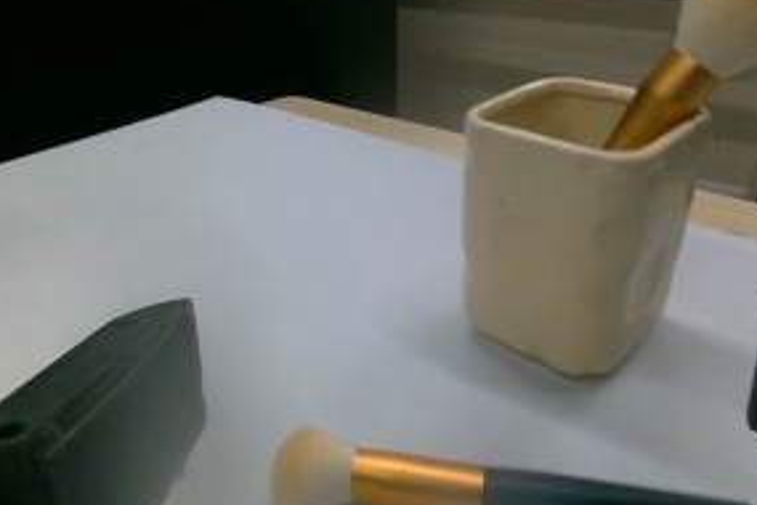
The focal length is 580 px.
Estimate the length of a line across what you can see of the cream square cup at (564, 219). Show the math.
True size ~ 12.9 cm
Endpoints: (534, 356), (595, 84)
Size in pixels = sqrt((595 - 534)**2 + (356 - 84)**2) = 279 px
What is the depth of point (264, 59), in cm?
121.7
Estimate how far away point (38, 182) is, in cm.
46.8
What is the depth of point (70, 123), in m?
1.030
